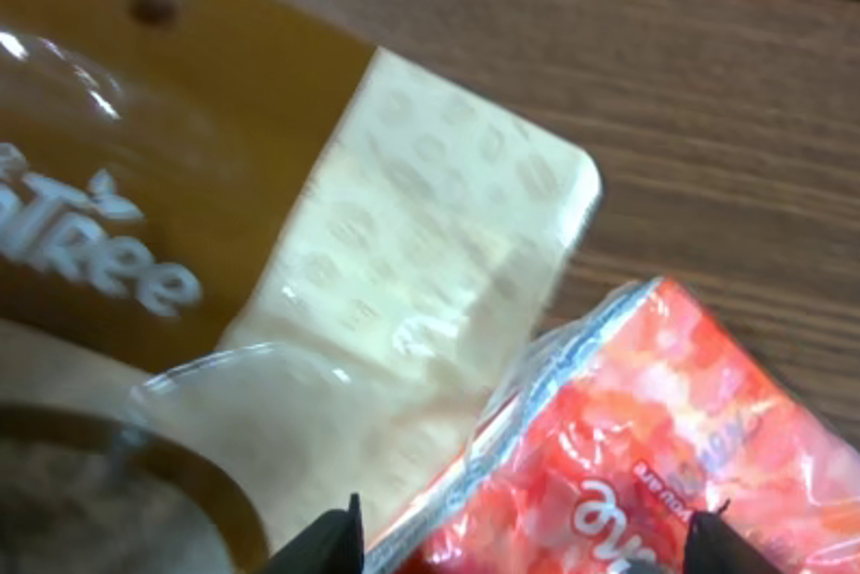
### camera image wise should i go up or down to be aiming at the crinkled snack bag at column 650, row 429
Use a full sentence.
To point right at the crinkled snack bag at column 650, row 429, the image-frame shift for the gripper is up.

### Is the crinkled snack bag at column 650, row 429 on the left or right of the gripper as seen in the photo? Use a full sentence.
Relative to the end effector, the crinkled snack bag at column 650, row 429 falls on the right.

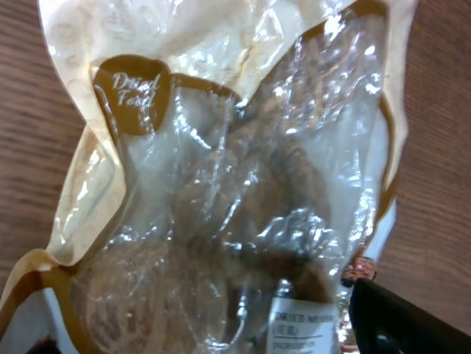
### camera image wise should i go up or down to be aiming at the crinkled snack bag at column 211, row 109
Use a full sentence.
To point right at the crinkled snack bag at column 211, row 109, the image-frame shift for the gripper is up.

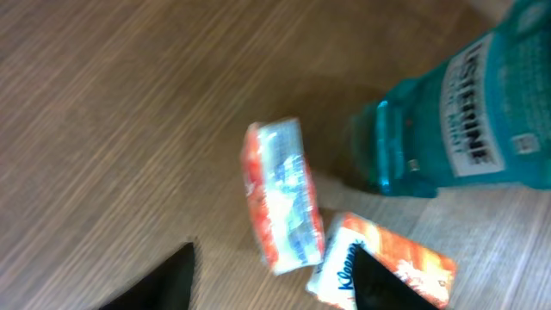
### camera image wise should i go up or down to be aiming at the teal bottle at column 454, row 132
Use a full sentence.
To point right at the teal bottle at column 454, row 132, the image-frame shift for the gripper is up.

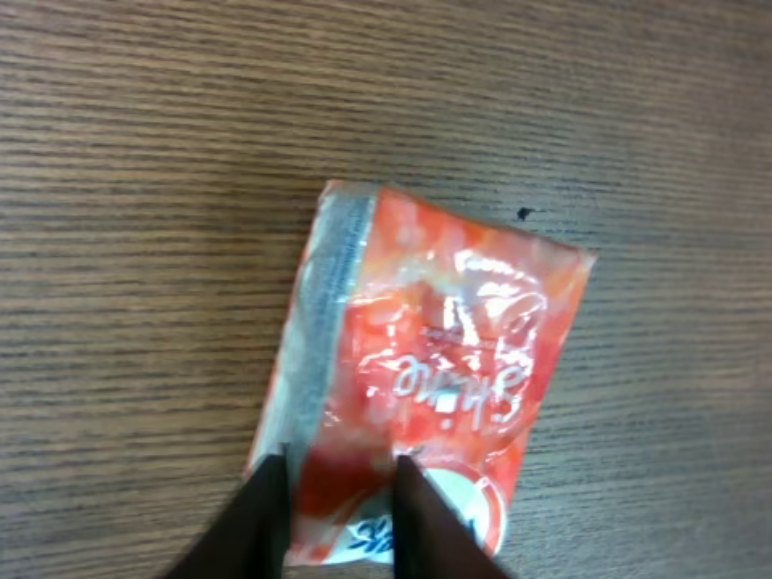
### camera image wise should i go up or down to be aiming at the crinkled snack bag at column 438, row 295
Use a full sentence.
To point right at the crinkled snack bag at column 438, row 295, the image-frame shift for the gripper is up.

